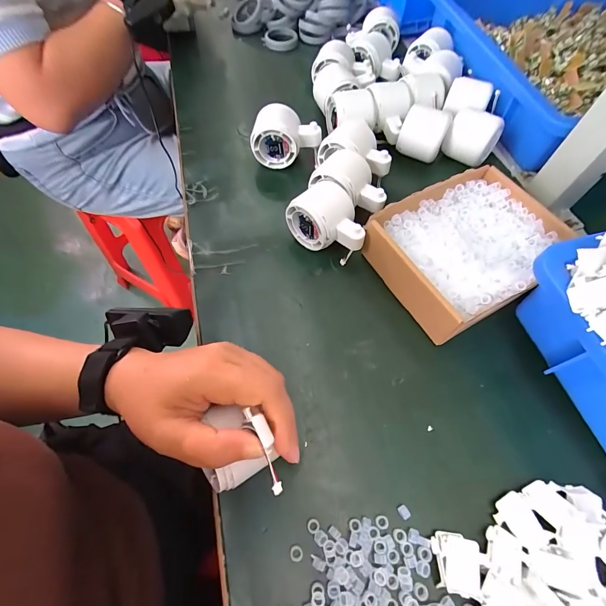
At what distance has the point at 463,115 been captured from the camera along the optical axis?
40.1cm

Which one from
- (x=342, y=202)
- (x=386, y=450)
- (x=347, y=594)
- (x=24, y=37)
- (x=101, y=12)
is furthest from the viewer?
(x=101, y=12)

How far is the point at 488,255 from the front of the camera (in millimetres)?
329

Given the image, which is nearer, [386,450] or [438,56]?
[386,450]

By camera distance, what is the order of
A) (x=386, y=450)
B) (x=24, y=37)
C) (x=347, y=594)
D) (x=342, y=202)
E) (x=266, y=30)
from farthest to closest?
(x=266, y=30), (x=24, y=37), (x=342, y=202), (x=386, y=450), (x=347, y=594)

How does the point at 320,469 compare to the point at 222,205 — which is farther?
the point at 222,205

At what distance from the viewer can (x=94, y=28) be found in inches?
18.82

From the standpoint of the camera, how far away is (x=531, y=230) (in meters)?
0.33

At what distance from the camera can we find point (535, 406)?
0.29 metres

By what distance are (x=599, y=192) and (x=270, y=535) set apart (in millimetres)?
615

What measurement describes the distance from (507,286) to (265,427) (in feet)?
0.80

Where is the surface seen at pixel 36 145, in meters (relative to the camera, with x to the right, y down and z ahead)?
(-0.473, -0.280, 0.584)

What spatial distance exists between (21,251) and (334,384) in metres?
1.54

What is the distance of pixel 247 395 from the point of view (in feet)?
0.66

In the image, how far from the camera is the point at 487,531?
241 mm

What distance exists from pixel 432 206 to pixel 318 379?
21.8cm

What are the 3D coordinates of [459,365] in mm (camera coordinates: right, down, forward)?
(146, 58, 306)

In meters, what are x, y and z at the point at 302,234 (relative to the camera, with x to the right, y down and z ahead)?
(0.000, -0.075, 0.357)

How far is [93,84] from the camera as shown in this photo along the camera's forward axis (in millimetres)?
589

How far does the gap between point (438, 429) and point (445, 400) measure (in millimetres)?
28

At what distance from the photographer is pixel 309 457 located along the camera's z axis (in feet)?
0.88

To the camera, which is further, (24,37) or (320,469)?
(24,37)

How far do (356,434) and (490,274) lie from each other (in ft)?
0.62
